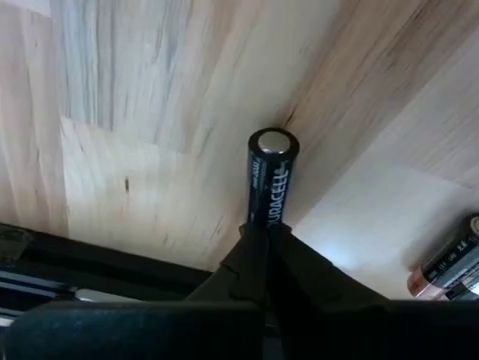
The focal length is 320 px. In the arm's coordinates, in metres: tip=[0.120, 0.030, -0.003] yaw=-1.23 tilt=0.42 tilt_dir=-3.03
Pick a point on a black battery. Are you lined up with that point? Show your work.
Black battery: pixel (270, 185)
Where the gripper would land: (267, 210)
Gap right in the image ≈ 0.000 m
Gap up in the image ≈ 0.029 m
Image right, in the arm's axes = (cos(yaw), sin(yaw)) = (cos(-1.23), sin(-1.23)) = (0.334, -0.942)
Image up, in the arm's axes = (-sin(yaw), cos(yaw)) = (0.942, 0.334)
Move = gap right · image right + gap up · image up = 0.000 · (0.334, -0.942) + 0.029 · (0.942, 0.334) = (0.027, 0.010) m
Goal = tip + move = (0.120, 0.030) + (0.027, 0.010) = (0.147, 0.040) m
Length of the move = √(0.027² + 0.010²) = 0.029 m
Lined up (within 0.02 m)? 0.029 ≥ 0.02, so no
